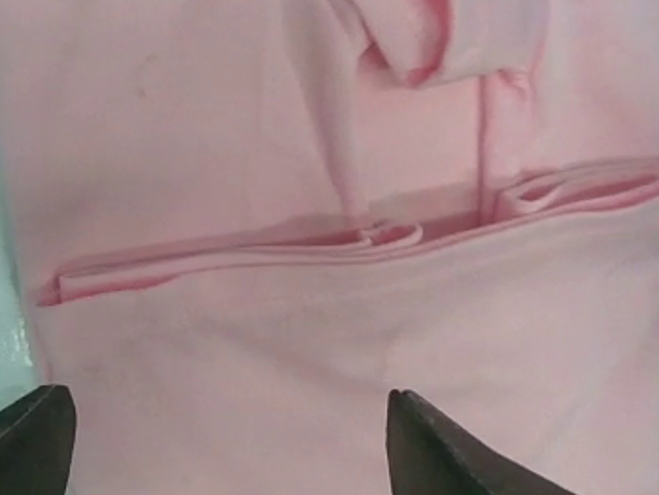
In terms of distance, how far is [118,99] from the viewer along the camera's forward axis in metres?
0.21

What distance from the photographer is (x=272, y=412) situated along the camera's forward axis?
256 millimetres

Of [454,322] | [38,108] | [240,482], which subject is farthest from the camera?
[454,322]

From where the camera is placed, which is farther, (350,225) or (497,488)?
(350,225)

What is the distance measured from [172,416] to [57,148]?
9.4 centimetres

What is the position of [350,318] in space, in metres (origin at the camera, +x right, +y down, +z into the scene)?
(0.007, 0.025, 0.261)

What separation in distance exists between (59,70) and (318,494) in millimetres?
174

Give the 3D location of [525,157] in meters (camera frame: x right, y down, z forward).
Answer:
(0.072, -0.033, 0.281)

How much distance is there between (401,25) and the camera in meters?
0.24

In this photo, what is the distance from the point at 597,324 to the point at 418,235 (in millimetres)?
106

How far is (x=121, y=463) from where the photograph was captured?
23.4 cm

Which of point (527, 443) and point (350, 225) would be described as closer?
point (350, 225)

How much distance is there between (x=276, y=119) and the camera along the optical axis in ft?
0.76

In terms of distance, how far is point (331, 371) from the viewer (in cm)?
26.2

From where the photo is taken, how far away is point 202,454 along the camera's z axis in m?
0.25

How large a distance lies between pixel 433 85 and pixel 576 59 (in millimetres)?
72

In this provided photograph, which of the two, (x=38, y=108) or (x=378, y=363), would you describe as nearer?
(x=38, y=108)

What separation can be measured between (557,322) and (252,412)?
13.4cm

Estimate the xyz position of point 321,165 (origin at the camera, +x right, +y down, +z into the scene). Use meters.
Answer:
(-0.003, -0.027, 0.243)

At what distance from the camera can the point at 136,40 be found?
209mm

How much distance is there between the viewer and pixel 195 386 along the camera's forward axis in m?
0.24

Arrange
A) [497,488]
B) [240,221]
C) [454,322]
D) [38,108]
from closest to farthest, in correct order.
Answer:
[497,488]
[38,108]
[240,221]
[454,322]

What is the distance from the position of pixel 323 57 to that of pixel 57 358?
125 mm
